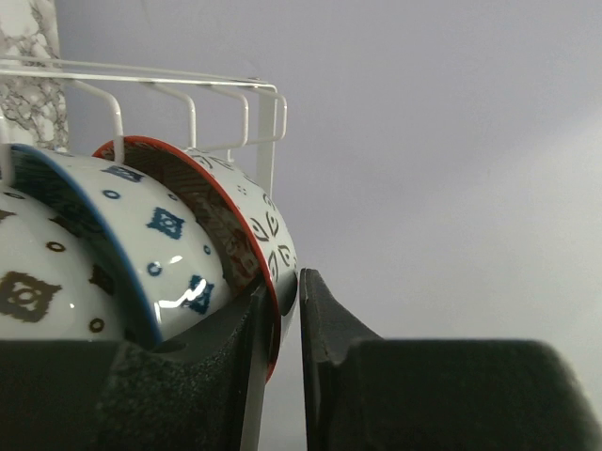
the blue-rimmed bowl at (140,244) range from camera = 96 millimetres.
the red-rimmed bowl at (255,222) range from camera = 127 millimetres.
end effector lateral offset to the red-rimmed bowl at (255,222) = Left by 10 millimetres.
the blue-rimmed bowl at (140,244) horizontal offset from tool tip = Left by 36 millimetres.
